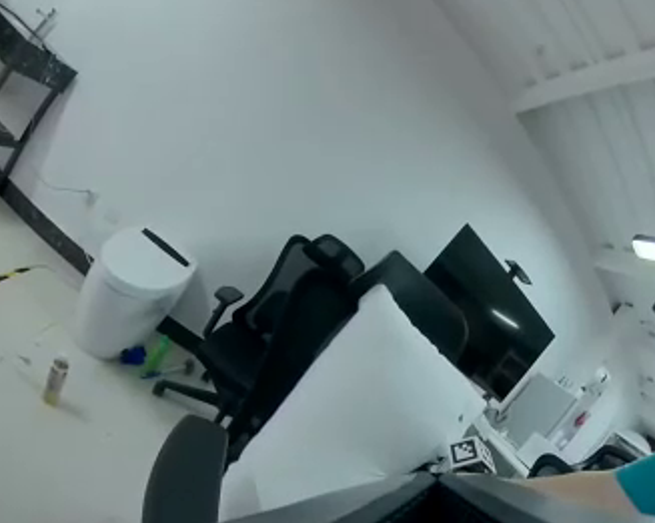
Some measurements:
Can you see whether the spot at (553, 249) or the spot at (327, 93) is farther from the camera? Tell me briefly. That's the spot at (553, 249).
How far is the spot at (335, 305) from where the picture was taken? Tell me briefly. Looks like 0.68 m.
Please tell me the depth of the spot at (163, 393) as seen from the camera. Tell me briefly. 1.42 m or so.
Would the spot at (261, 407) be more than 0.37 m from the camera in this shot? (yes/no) yes
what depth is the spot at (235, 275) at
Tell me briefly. The camera is 1.83 m from the spot at (235, 275).
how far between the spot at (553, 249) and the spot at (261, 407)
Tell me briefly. 2.51 m
